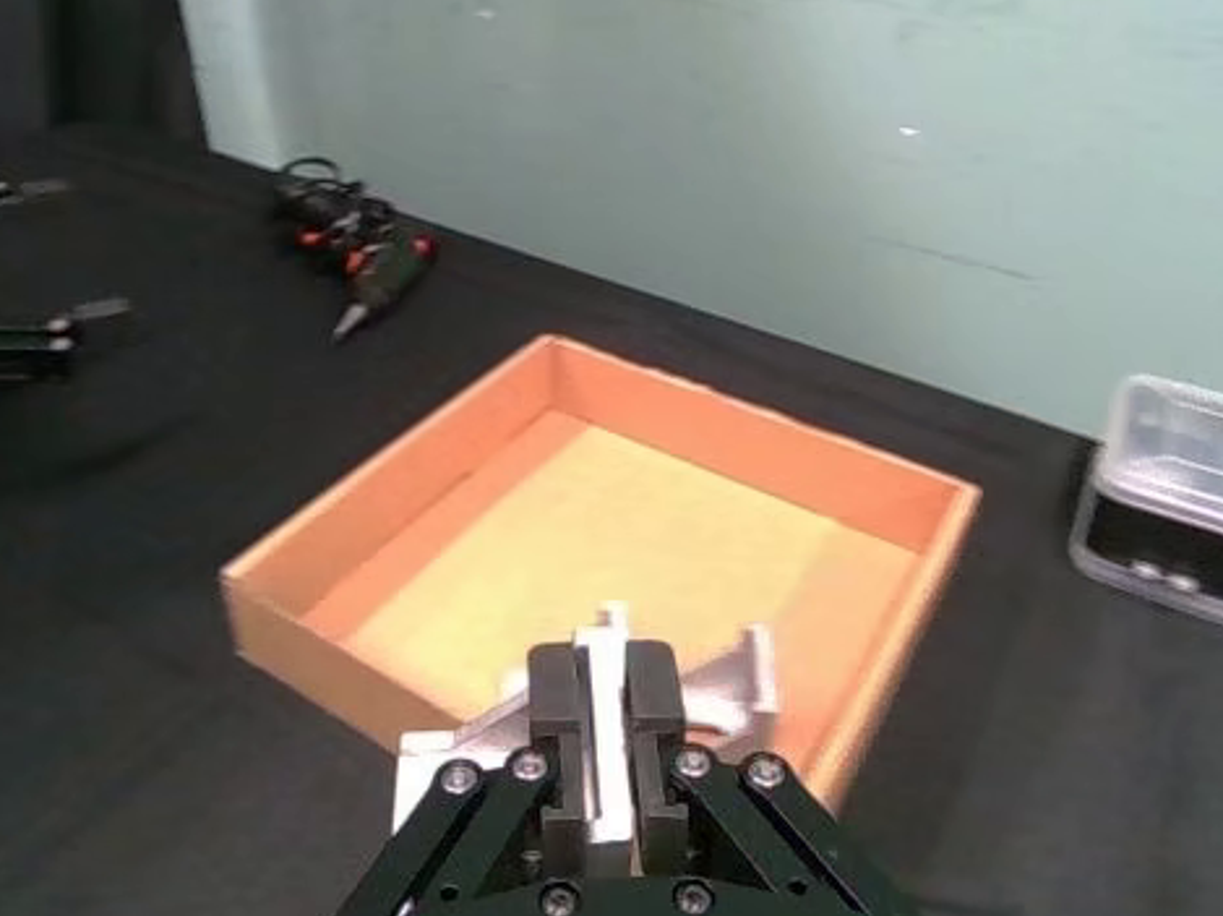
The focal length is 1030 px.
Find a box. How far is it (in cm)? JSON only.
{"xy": [585, 478], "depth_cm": 45.7}
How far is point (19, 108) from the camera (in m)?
0.876
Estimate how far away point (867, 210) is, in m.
0.805
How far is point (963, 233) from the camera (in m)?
0.765
